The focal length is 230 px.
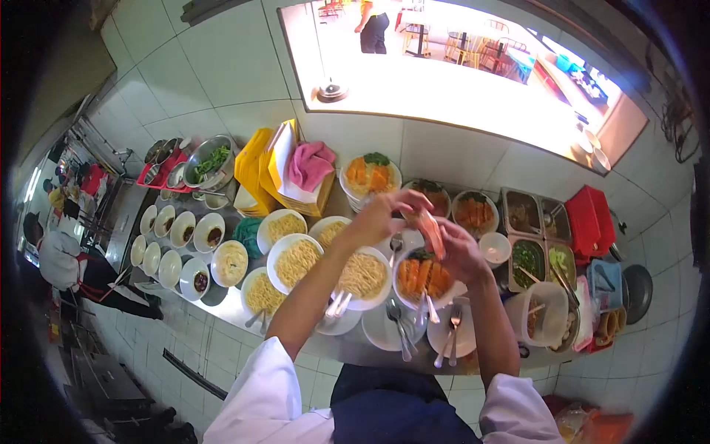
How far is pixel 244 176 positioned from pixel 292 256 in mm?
261

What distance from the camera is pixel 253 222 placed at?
72.0 cm

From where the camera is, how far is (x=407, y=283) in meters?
0.544

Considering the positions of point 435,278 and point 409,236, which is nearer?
point 435,278

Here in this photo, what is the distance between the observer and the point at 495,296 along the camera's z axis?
0.361m

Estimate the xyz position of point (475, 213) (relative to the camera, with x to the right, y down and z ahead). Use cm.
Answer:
(37.2, -0.6, 66.8)

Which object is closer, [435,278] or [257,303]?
[435,278]

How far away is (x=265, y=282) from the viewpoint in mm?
622

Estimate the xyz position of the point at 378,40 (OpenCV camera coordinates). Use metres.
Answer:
(0.193, -1.900, 1.918)

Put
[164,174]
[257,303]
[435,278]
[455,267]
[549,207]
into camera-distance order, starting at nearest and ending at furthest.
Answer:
[455,267]
[435,278]
[257,303]
[549,207]
[164,174]

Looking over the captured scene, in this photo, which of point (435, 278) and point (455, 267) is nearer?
point (455, 267)

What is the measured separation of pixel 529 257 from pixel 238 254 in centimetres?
99.2

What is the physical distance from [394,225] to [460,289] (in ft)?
1.084

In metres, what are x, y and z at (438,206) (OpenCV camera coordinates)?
(0.246, -0.030, 0.687)

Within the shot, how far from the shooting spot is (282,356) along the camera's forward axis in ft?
0.960

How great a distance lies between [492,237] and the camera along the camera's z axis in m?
0.580

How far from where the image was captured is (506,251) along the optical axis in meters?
0.545

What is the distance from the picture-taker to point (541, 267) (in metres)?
0.542

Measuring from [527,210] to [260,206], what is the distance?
90.4 centimetres

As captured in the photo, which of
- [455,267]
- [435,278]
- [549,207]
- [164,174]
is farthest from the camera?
[164,174]

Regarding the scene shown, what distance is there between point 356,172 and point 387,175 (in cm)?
8.9

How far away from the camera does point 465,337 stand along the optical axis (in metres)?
0.515

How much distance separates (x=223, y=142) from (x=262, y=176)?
324 millimetres
